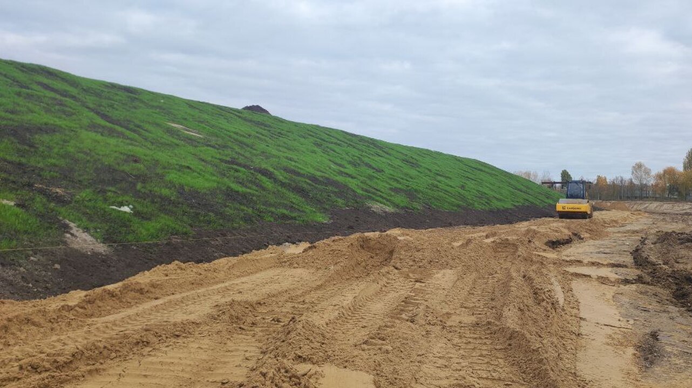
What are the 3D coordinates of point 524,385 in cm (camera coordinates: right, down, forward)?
(189, 202, 542)

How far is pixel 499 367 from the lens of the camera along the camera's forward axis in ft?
19.5

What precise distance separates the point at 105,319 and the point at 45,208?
6.81m

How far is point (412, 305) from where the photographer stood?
8.76m

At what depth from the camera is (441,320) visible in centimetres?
790

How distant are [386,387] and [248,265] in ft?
26.6

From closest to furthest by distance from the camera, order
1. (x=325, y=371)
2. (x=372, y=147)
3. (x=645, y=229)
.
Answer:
1. (x=325, y=371)
2. (x=645, y=229)
3. (x=372, y=147)

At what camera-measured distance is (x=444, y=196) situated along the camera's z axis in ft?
129

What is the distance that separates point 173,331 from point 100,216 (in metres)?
8.34

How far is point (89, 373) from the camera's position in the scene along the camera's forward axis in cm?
568

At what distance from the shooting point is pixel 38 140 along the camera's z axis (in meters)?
18.2

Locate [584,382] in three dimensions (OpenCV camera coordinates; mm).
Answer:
(2641, 2090, 5684)

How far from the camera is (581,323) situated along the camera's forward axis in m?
8.21

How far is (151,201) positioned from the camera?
661 inches

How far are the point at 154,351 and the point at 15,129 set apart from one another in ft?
52.6

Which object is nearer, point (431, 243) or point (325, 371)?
point (325, 371)

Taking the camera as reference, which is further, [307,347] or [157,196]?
[157,196]

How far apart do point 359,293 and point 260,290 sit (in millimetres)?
1909

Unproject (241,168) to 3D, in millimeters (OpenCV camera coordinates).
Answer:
(-5248, -1255, 25641)

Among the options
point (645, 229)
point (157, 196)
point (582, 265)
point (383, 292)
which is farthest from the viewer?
point (645, 229)

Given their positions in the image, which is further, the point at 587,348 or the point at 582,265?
the point at 582,265

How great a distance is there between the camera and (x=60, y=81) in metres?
30.9

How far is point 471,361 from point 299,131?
42.9 metres
